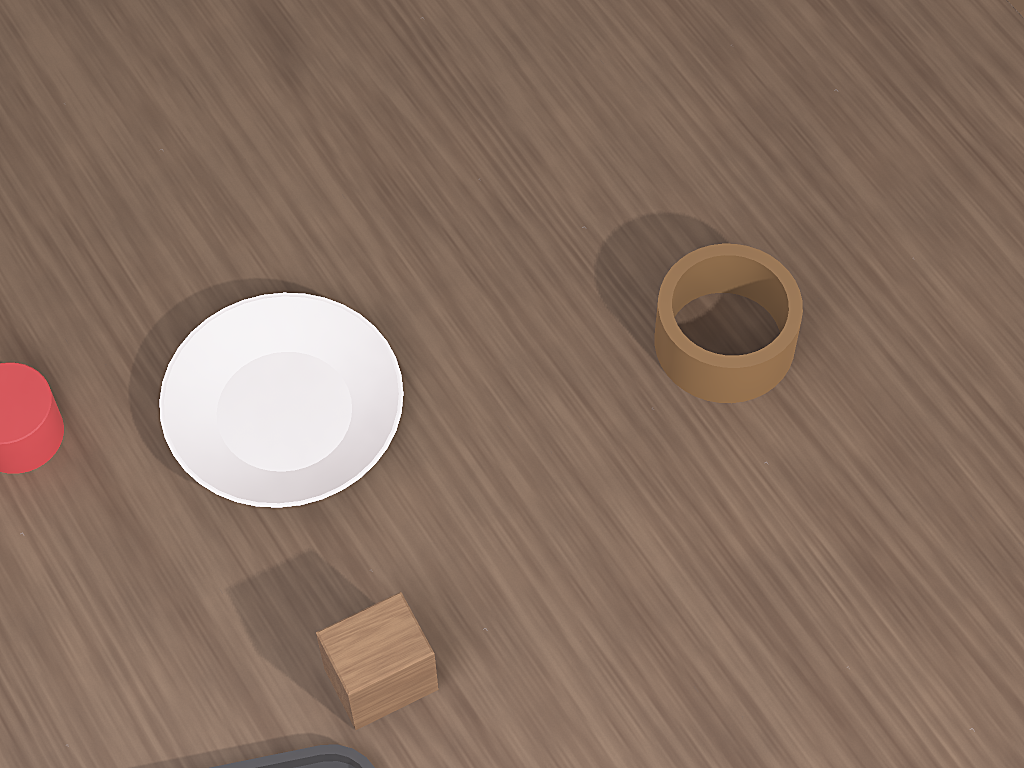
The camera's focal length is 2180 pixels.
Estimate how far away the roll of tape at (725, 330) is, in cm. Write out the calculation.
Actual size ≈ 10.5 cm
Edges: (714, 401), (740, 245)
Size in pixels = sqrt((740 - 714)^2 + (401 - 245)^2) = 158 px
Depth = focal length * actual size / size in pixels = 2180 * 10.5 / 158 = 144.9 cm
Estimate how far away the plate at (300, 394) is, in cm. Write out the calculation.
Actual size ≈ 15.8 cm
Edges: (163, 429), (399, 370)
Size in pixels = sqrt((399 - 163)^2 + (429 - 370)^2) = 243 px
Depth = focal length * actual size / size in pixels = 2180 * 15.8 / 243 = 141.7 cm
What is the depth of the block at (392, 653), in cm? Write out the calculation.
Actual size ≈ 6.3 cm
Edges: (332, 683), (425, 637)
Size in pixels = sqrt((425 - 332)^2 + (683 - 637)^2) = 104 px
Depth = focal length * actual size / size in pixels = 2180 * 6.3 / 104 = 132.1 cm
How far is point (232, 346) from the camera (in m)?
1.45
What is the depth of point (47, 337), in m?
1.46
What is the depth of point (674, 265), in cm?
143.0
